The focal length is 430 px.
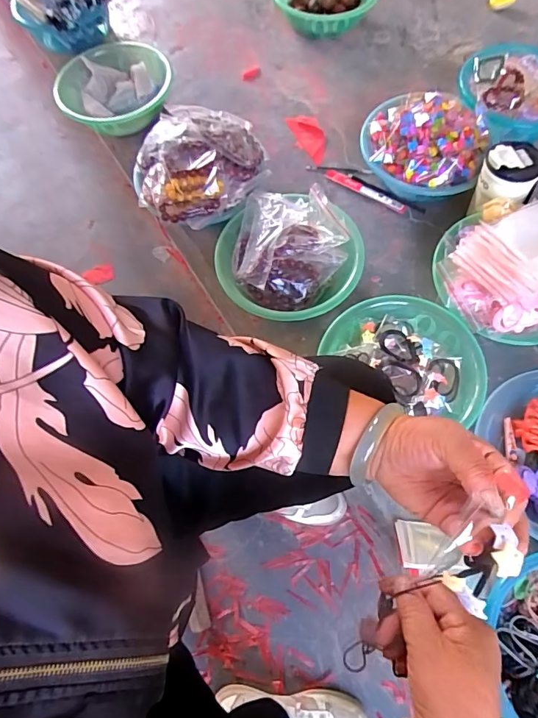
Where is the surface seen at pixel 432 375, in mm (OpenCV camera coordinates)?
(241, 26, 620)

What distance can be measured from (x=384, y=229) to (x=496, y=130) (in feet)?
0.896

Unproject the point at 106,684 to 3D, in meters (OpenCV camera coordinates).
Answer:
(-0.084, 0.169, 0.216)

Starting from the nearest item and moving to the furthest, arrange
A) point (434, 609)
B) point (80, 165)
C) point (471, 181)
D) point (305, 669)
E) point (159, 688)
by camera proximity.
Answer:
point (159, 688) < point (434, 609) < point (305, 669) < point (471, 181) < point (80, 165)

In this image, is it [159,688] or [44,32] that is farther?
[44,32]

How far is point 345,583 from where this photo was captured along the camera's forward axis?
0.721 metres

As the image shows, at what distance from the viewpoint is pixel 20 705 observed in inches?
7.56

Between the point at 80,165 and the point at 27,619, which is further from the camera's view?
the point at 80,165

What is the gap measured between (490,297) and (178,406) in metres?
0.496

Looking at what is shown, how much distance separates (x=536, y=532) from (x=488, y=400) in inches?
7.14

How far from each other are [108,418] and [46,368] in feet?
0.170

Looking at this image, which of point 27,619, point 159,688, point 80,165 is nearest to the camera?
point 27,619

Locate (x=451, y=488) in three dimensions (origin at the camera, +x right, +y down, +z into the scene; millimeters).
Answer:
(140, 99, 316)

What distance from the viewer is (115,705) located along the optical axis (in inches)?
8.42

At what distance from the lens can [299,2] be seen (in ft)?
3.572

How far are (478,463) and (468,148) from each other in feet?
2.182

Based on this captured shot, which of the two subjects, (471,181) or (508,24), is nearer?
(471,181)

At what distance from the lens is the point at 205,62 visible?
1.086 metres

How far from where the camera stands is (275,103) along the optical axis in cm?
99.1

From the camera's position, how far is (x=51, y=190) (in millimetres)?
1237

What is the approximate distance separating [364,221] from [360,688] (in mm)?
813

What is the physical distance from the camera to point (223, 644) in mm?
696

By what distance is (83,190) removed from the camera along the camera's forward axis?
1.217m
